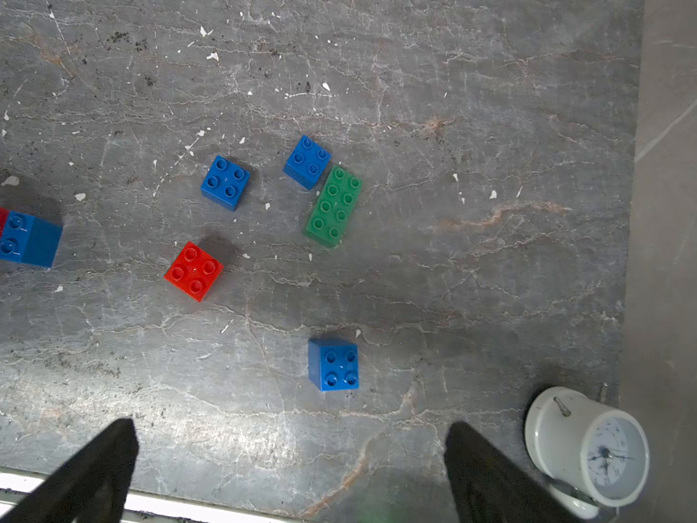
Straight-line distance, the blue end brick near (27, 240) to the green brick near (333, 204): 23.1 centimeters.
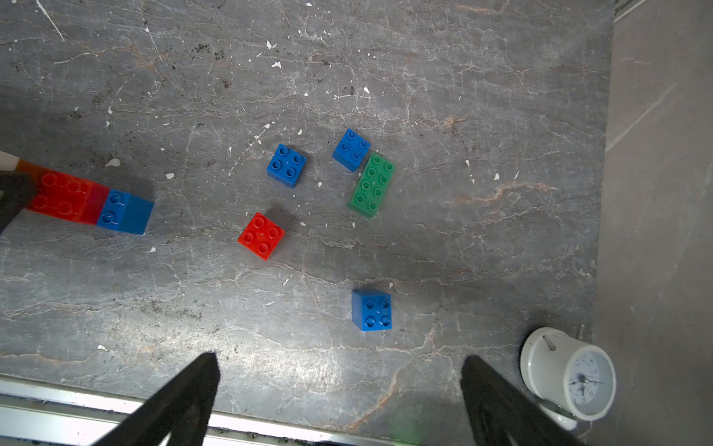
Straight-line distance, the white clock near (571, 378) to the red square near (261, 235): 36.3 centimeters.
